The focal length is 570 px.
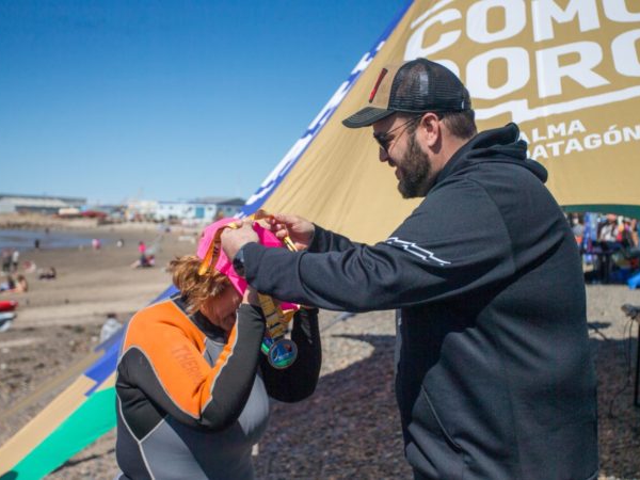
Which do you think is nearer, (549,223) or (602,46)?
(549,223)

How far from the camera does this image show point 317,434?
225 inches

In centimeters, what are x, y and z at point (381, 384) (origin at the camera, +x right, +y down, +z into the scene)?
(74, 174, 688)

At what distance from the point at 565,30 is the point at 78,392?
436 centimetres

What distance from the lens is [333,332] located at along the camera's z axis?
1009 centimetres

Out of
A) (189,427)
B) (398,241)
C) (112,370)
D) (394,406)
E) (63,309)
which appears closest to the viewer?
(398,241)

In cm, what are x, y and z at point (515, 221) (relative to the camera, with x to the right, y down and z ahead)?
(56, -5, 165)

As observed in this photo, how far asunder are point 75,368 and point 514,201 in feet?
18.5

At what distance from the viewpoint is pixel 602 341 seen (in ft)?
28.0

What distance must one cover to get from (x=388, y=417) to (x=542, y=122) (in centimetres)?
337

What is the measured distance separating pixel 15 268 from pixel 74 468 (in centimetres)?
2944

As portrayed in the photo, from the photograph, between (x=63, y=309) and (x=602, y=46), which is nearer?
(x=602, y=46)

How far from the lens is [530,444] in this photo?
1.69m

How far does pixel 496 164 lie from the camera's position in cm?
174

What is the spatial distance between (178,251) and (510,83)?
48.9m

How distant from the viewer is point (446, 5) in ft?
15.2

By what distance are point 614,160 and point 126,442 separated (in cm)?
334

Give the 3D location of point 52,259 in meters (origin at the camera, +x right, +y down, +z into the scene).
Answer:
(-19.17, 1.42, 40.61)

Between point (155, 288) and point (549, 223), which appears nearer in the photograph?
point (549, 223)

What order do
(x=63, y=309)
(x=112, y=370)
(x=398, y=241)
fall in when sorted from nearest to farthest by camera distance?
(x=398, y=241) < (x=112, y=370) < (x=63, y=309)

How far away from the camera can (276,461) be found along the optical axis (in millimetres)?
5223

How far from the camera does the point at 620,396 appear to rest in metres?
6.15

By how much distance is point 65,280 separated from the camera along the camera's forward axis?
28.5m
